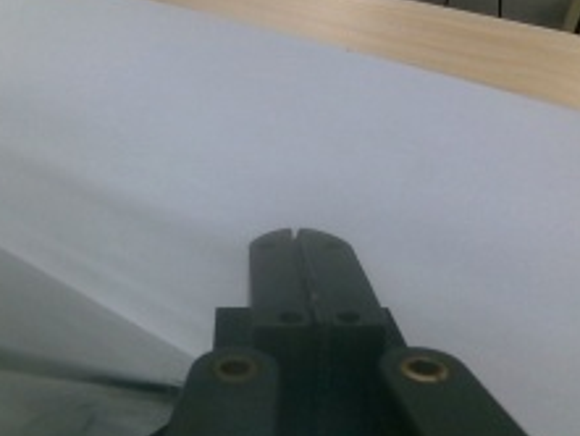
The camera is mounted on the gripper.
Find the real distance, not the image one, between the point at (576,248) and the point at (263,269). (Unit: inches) 6.2
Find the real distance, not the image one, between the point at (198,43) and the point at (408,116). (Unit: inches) 4.9
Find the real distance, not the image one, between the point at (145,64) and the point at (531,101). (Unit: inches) 7.4
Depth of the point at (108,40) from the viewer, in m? 0.316
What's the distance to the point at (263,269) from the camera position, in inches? 3.7
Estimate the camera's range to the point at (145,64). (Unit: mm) 298
